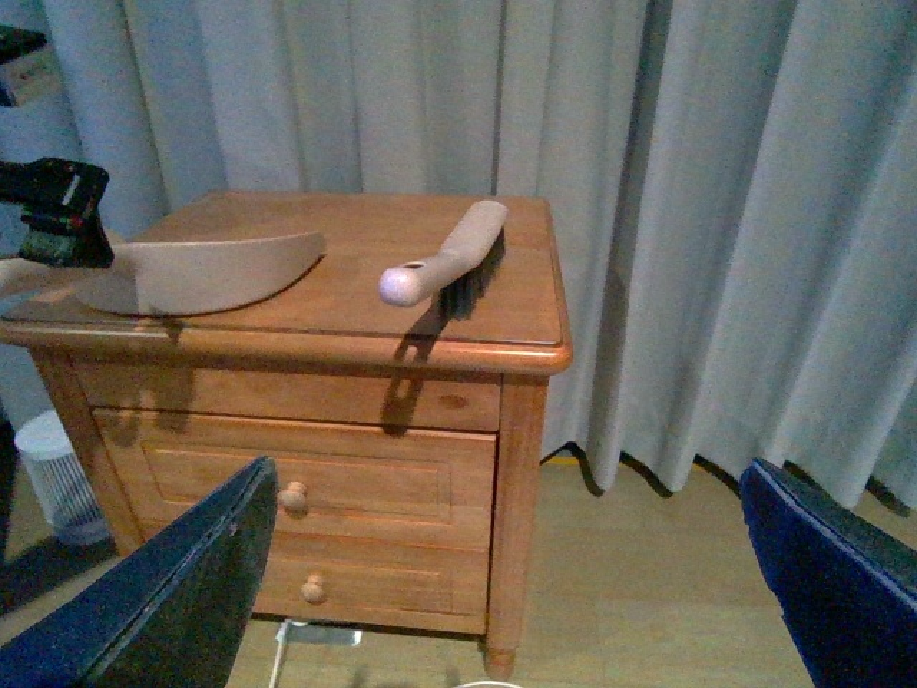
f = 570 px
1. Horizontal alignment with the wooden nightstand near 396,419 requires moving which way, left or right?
Left.
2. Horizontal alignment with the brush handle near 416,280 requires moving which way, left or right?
Left.
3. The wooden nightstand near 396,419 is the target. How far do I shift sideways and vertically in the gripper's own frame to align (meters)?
Left 0.063 meters, down 0.228 meters.
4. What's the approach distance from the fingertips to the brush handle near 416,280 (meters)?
0.216 meters.
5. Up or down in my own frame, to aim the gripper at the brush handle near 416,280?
Down.
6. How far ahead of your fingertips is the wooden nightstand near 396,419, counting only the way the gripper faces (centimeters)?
32.1 centimeters.
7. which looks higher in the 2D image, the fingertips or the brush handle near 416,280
The brush handle near 416,280.
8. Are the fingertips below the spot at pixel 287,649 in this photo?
No.
